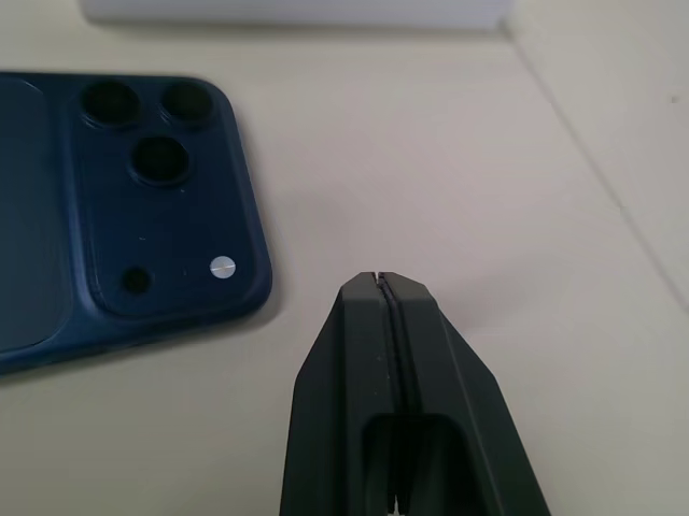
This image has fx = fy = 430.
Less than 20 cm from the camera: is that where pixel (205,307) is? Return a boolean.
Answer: true
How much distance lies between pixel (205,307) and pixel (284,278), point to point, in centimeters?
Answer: 2.3 cm
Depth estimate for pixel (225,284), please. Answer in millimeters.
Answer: 104 mm
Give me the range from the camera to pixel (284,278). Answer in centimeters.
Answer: 11.4 cm
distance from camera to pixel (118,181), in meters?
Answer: 0.106 m
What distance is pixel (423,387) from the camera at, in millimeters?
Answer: 59 mm
